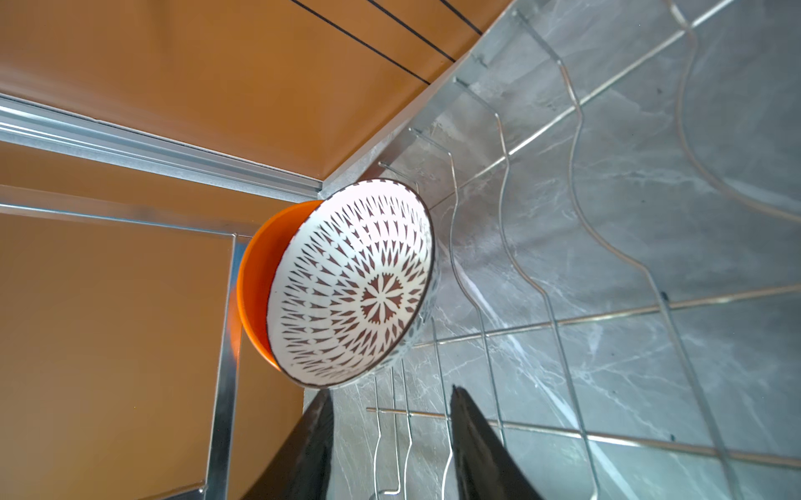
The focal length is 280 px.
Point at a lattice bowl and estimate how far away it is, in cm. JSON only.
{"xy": [357, 276], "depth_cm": 19.8}
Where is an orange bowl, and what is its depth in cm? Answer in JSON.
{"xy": [263, 256], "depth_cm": 17.7}
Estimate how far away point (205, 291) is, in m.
0.465
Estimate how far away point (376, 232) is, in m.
0.188
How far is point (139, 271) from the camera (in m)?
0.424
